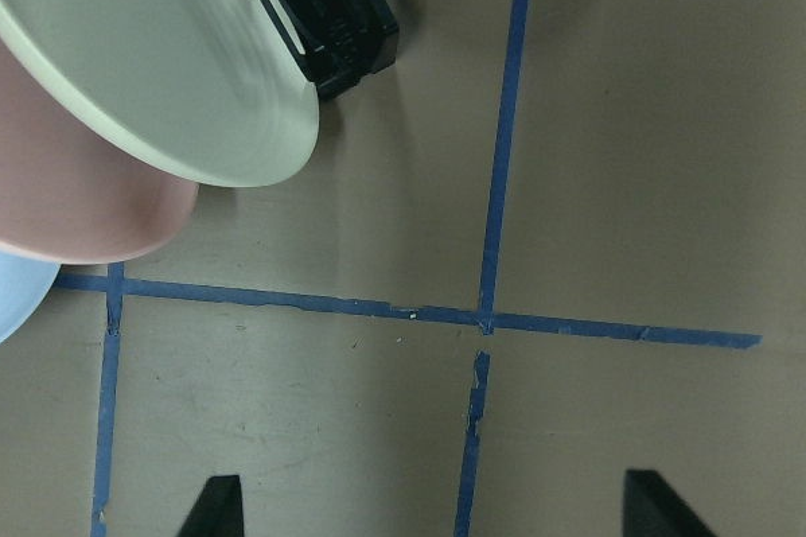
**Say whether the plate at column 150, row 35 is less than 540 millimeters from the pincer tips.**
yes

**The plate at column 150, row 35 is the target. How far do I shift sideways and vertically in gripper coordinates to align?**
left by 124 millimeters, up by 151 millimeters

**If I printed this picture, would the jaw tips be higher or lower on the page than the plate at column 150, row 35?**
lower

